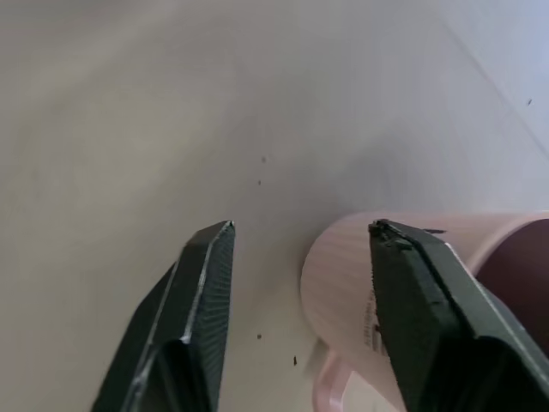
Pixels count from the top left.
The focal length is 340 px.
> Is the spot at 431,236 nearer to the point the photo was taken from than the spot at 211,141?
Yep
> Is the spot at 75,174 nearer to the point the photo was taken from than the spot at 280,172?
Yep
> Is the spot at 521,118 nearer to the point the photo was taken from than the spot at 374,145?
Nope
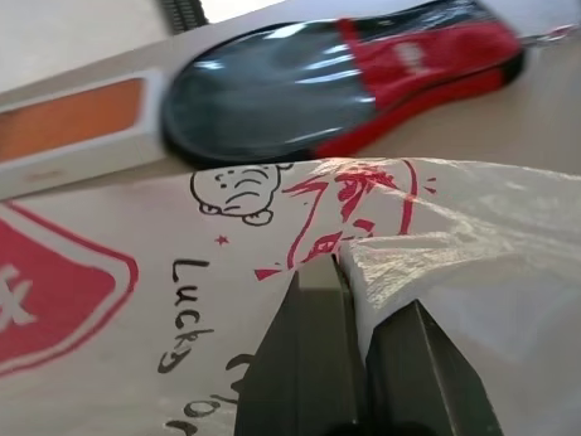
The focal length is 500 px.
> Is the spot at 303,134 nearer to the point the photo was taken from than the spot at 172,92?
Yep
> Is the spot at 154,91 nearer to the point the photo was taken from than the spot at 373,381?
Nope
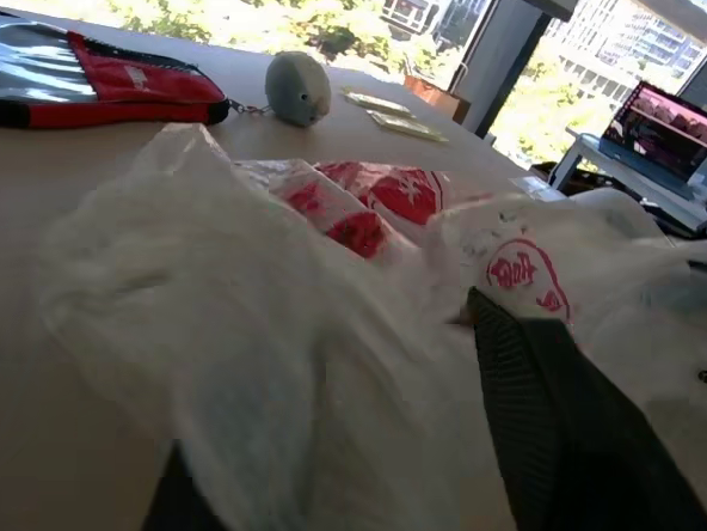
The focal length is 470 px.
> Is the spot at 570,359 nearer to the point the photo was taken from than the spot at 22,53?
Yep
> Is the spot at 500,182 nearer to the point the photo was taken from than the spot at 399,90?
Yep
